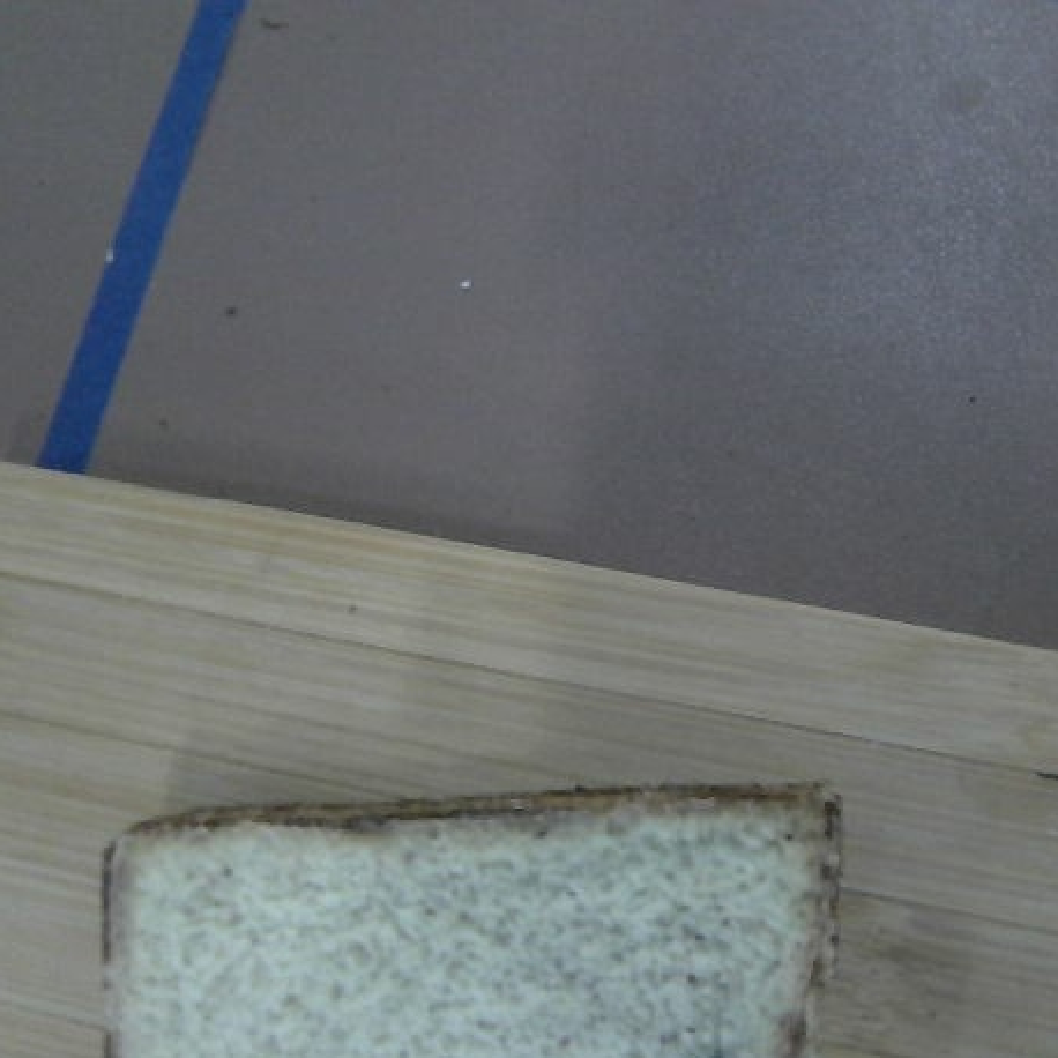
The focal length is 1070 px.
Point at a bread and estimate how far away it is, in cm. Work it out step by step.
Location: (553, 948)
Edge pixels: (105, 947), (832, 947)
Size in the image = 832 − 105 = 727 px
Actual size ≈ 10.7 cm
Distance = focal length × actual size / size in the image = 1070 × 10.7 / 727 = 15.7 cm
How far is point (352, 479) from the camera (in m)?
0.203
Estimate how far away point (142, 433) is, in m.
0.208
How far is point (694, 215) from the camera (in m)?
0.204
